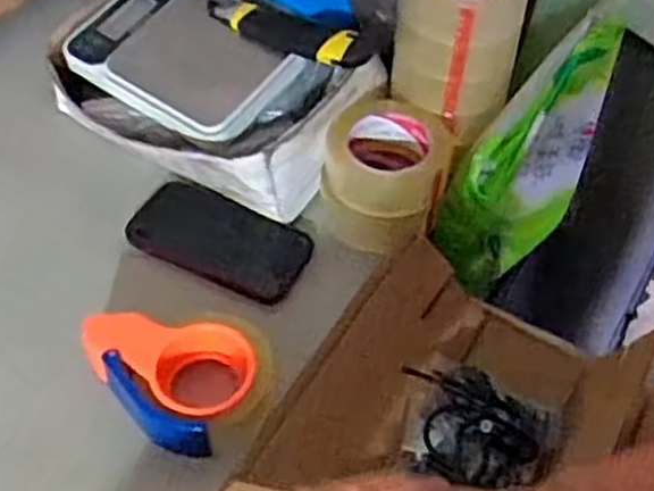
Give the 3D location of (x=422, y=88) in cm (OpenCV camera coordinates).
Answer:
(9.1, -14.9, 80.7)

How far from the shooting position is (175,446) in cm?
64.7

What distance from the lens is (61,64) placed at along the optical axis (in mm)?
837

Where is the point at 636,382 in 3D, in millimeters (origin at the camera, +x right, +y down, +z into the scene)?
(251, 111, 695)

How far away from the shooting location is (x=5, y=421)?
67.0 cm

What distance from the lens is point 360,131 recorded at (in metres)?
0.82

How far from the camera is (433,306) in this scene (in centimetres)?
77.3

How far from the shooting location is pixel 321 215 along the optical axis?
0.81 metres

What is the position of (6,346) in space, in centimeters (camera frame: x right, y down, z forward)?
(-25.6, 8.0, 69.6)

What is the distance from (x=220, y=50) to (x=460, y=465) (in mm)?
435

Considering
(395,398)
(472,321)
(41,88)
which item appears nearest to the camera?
(395,398)

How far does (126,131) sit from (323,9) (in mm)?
227

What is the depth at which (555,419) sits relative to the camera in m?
0.71

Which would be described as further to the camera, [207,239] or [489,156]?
[207,239]

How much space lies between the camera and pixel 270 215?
0.80m

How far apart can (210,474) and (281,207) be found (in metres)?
0.25

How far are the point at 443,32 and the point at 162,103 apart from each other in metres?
0.27

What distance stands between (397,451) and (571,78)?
1.154ft

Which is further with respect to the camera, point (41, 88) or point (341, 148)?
point (41, 88)

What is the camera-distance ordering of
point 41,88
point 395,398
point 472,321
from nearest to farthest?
point 395,398, point 472,321, point 41,88

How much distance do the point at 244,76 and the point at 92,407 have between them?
1.094 ft

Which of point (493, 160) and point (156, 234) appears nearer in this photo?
point (493, 160)

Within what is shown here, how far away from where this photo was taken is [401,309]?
2.472ft
